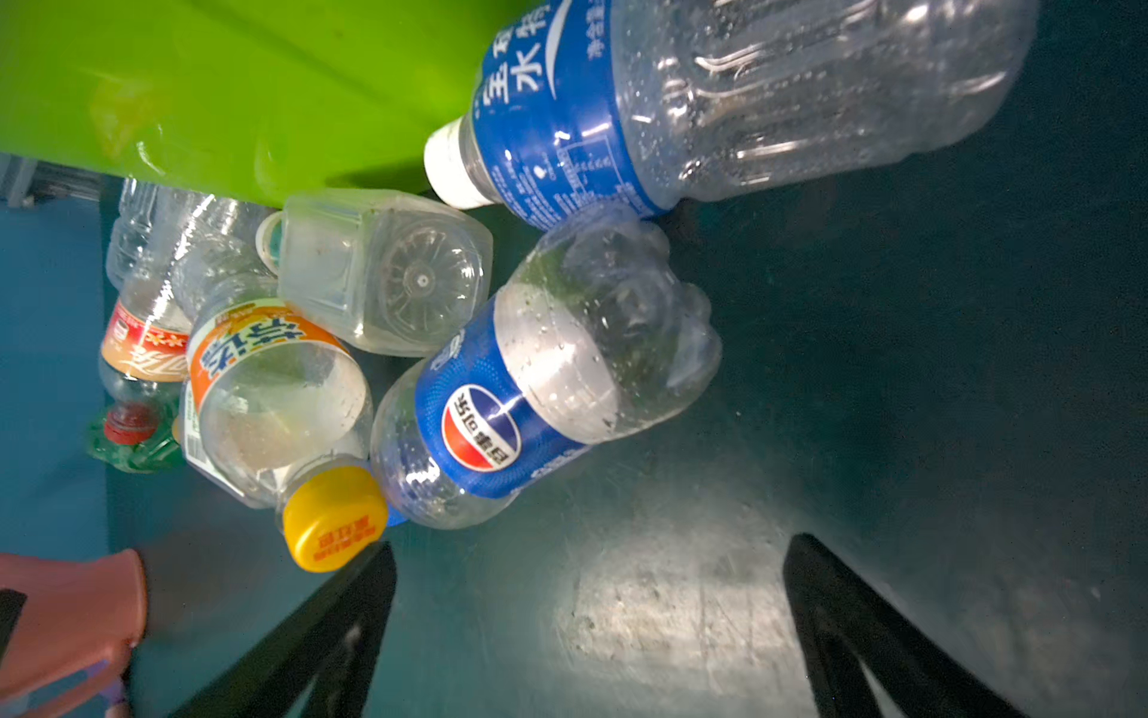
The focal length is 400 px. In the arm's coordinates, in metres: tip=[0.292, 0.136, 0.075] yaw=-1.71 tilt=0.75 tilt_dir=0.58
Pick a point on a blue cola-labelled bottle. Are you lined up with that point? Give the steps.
Blue cola-labelled bottle: pixel (541, 384)
Spot straight below the gripper: (663, 487)
Error right in the image ≈ -0.011 m
Error up in the image ≈ 0.039 m
Image right, in the arm's axes = (cos(yaw), sin(yaw)) = (cos(-1.71), sin(-1.71)) = (-0.139, -0.990)
Image up, in the arm's axes = (-sin(yaw), cos(yaw)) = (0.990, -0.139)
Move = error right × image right + error up × image up = -0.011 × (-0.139, -0.990) + 0.039 × (0.990, -0.139) = (0.040, 0.005) m
Target = tip + move = (0.292, 0.136) + (0.040, 0.005) = (0.332, 0.141) m
Length of the move = √(0.040² + 0.005²) = 0.040 m
Lined up (within 0.02 m)? 0.040 ≥ 0.02, so no
